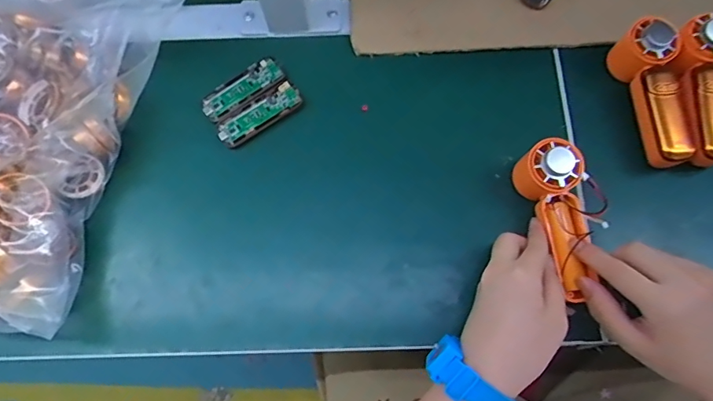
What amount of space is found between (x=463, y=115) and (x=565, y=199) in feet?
0.396

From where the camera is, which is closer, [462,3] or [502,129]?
[502,129]

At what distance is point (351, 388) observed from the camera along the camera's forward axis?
1.707 feet

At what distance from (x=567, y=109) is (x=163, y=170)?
376mm

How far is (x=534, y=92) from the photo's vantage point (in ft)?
1.477

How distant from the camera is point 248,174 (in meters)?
0.442

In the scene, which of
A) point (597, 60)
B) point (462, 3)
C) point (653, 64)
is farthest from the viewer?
point (462, 3)

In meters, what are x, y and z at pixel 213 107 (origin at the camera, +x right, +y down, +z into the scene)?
(-0.133, -0.086, 0.448)

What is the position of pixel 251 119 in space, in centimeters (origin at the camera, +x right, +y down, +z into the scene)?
(-9.6, -7.4, 44.4)

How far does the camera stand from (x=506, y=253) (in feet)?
1.172

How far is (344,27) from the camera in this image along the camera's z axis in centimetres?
47.5

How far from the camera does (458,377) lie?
1.060ft

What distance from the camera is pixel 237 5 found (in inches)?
19.15

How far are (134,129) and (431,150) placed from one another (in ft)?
0.918

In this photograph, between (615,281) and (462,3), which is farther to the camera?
(462,3)

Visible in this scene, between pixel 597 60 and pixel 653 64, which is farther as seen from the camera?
pixel 597 60

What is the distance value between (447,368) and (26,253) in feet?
1.071

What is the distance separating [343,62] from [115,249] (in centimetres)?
27.0

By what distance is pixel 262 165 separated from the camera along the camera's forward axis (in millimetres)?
443

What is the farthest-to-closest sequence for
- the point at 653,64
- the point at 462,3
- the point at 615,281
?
the point at 462,3 > the point at 653,64 > the point at 615,281

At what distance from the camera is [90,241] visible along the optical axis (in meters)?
0.422

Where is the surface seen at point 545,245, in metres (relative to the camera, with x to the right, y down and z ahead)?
(0.149, 0.035, 0.380)

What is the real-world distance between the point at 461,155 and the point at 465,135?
0.066 feet
